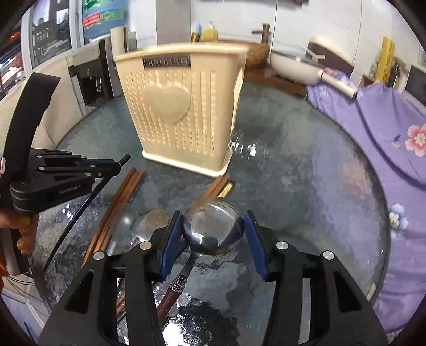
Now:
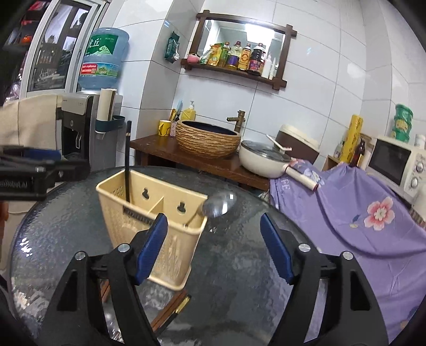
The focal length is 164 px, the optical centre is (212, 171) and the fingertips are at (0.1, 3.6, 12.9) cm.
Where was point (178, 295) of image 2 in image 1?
[221, 179]
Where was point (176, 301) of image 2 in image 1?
[219, 184]
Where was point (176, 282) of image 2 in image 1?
[217, 160]
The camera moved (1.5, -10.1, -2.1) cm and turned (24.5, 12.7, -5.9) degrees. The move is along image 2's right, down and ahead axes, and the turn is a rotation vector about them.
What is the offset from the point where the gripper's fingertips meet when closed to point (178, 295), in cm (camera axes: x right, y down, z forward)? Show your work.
Same point in image 1: (221, 179)
Lens distortion: too large to triangulate
Depth by eye: about 20.1 cm
Right of the camera: about -5.4 cm
Down from the camera: about 19.6 cm
Offset = (right, down, depth) - fingertips = (-5.4, 19.6, 20.1) - (0.1, 3.6, 12.9) = (-5.5, 16.0, 7.2) cm
Between the fingers? no
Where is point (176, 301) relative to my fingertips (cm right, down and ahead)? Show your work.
Same point in image 1: (219, 184)
Lens distortion: too large to triangulate
Depth by eye: about 19.0 cm
Right of the camera: about -5.6 cm
Down from the camera: about 20.0 cm
Offset = (right, down, depth) - fingertips = (-5.6, 20.0, 19.0) - (0.1, 3.6, 12.9) = (-5.7, 16.4, 6.1) cm
Between the fingers? no
